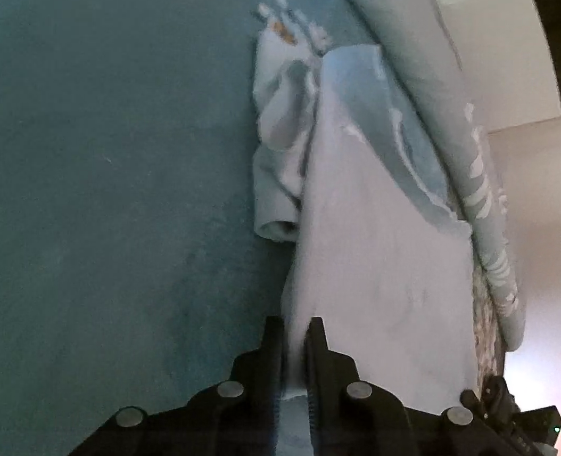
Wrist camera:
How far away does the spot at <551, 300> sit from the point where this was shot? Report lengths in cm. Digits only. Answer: 170.8
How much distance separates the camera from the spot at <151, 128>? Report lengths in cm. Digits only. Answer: 12.1
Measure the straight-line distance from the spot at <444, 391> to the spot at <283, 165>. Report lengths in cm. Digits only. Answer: 27.4
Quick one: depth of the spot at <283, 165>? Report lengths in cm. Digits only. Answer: 14.7
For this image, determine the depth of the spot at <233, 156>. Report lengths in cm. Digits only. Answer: 15.3
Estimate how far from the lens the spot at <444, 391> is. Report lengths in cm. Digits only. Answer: 26.4
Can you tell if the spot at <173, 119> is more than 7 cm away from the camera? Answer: Yes.
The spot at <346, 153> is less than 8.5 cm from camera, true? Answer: No.
